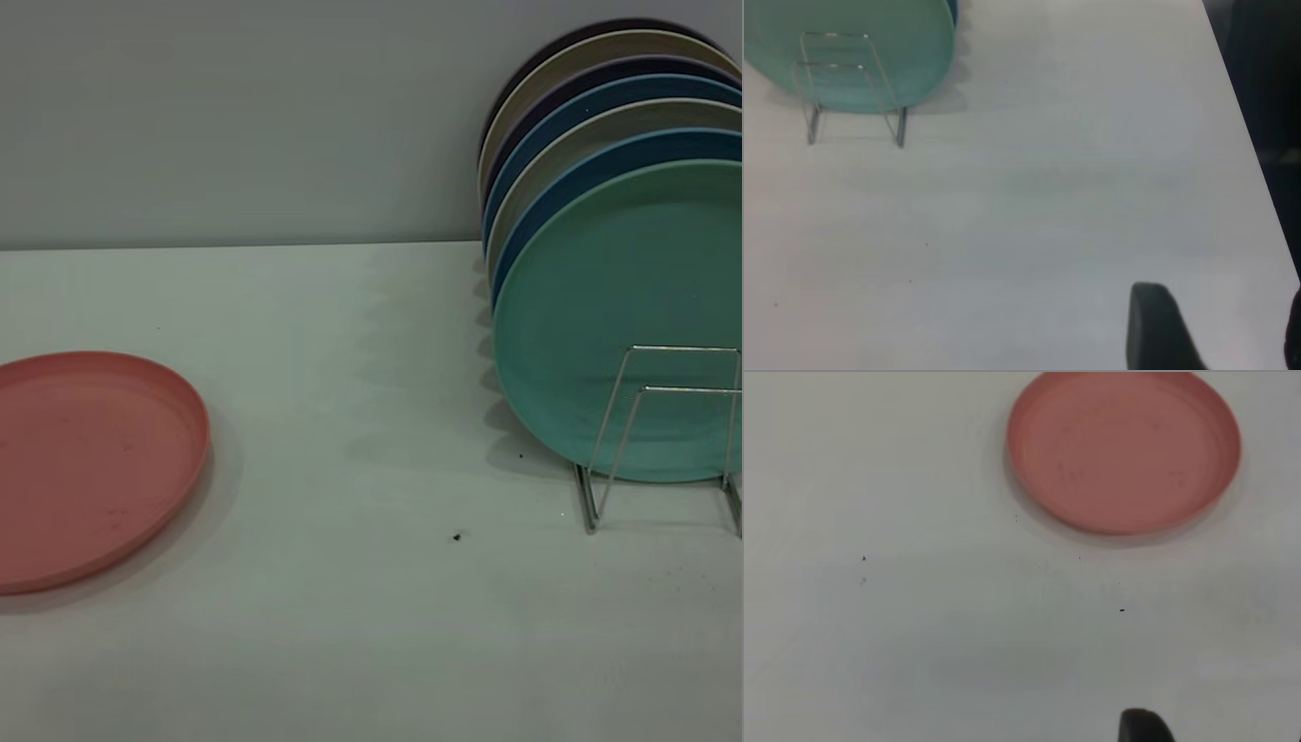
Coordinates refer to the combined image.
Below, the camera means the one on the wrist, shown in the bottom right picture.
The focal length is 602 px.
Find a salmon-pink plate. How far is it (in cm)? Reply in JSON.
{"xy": [1122, 451], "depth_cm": 53.7}
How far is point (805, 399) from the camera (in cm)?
57.5
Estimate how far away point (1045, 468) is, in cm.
53.0
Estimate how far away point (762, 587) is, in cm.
48.8
